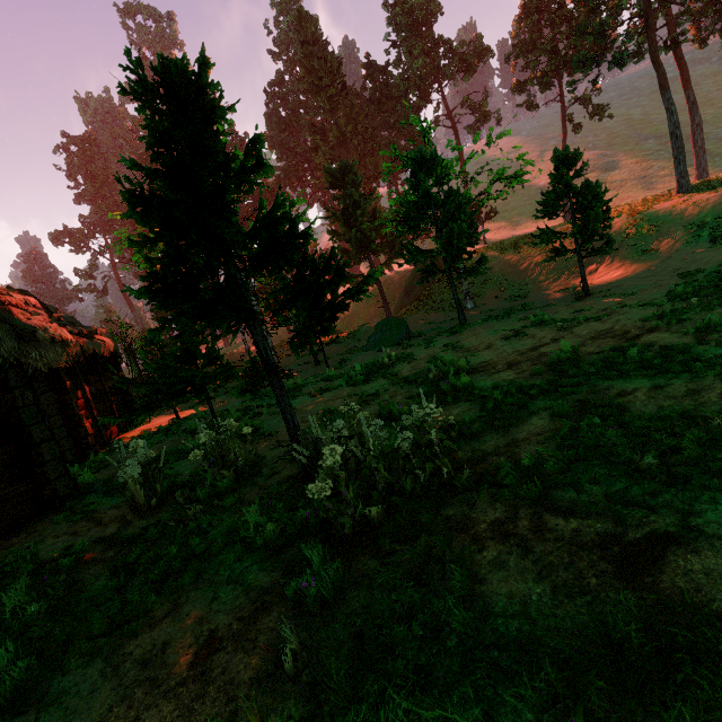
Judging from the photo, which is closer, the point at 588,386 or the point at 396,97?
the point at 588,386

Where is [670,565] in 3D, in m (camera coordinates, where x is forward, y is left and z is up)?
(2.47, -2.12, -1.40)

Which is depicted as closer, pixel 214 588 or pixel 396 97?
pixel 214 588

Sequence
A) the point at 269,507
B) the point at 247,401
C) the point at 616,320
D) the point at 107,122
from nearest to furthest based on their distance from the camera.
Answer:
the point at 269,507
the point at 616,320
the point at 247,401
the point at 107,122

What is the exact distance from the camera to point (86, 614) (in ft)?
13.1

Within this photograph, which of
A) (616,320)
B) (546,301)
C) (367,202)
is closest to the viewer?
(616,320)

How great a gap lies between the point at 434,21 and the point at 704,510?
5176cm

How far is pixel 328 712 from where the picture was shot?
86.5 inches

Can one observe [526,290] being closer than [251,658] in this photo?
No

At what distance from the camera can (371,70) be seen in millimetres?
42281

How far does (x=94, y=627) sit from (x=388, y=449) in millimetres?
3761

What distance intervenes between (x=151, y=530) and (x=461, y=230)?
15.7m

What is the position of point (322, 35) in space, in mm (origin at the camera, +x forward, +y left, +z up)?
(44031, 4747, 39697)

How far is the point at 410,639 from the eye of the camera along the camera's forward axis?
247 cm

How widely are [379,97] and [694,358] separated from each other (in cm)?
4935

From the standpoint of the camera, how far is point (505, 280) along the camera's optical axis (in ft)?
84.6

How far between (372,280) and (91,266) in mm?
66873

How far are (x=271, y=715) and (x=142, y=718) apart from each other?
102 cm

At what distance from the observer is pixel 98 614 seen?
12.9ft

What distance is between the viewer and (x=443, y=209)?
59.1ft

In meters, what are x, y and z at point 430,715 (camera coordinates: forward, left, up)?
(1.96, -0.38, -1.93)

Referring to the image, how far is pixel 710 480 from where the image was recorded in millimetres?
3102

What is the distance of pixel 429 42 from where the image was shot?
37.2m
